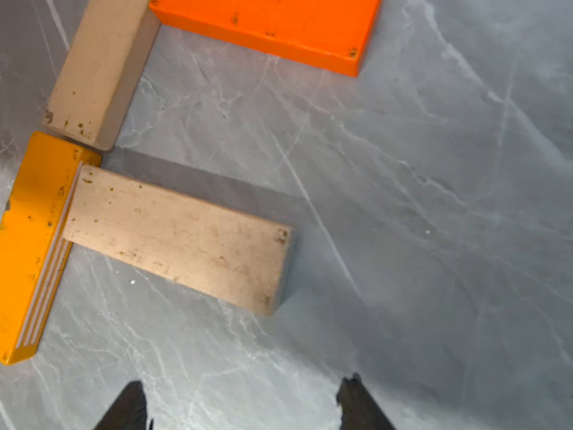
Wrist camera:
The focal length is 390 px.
**Question:** does the gripper's pointing line pass within 1 cm of the wooden block seen at (176, 237)
(yes/no)
**Answer:** No.

**Question:** Along the tool's pointing axis, how far past the tip is the yellow-orange block seen at (28, 245)? Round it.
**Answer:** 7 cm.

**Question:** how much to nudge the hand left or right for the yellow-orange block seen at (28, 245)
Round it.
**Answer:** Left: 9 cm.

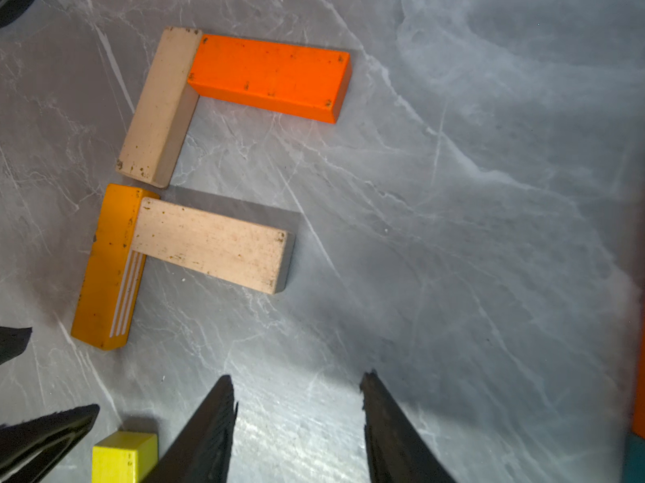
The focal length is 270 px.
**Question:** Along the tool's pointing axis, how far past the tip is the building blocks seen at (209, 245)? Round it.
**Answer:** 6 cm.

**Question:** how much to nudge the hand left or right for the building blocks seen at (209, 245)
Round it.
**Answer:** Left: 5 cm.

